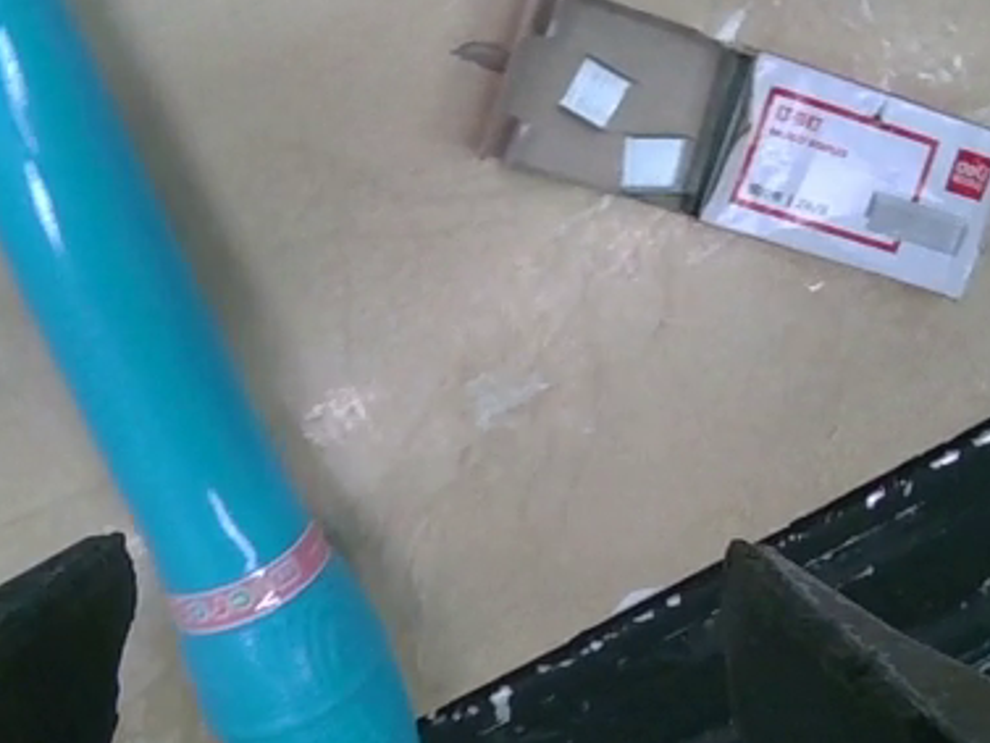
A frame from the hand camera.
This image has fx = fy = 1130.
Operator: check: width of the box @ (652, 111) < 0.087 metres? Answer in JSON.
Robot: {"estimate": true}
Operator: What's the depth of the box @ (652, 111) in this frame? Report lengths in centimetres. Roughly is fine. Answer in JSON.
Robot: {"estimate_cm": 25}
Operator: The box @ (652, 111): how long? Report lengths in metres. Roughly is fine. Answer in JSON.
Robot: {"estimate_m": 0.12}
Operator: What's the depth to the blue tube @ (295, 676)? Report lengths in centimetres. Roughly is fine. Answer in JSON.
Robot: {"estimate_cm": 24}
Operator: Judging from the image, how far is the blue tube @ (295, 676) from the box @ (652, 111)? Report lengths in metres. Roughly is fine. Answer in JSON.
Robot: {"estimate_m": 0.15}
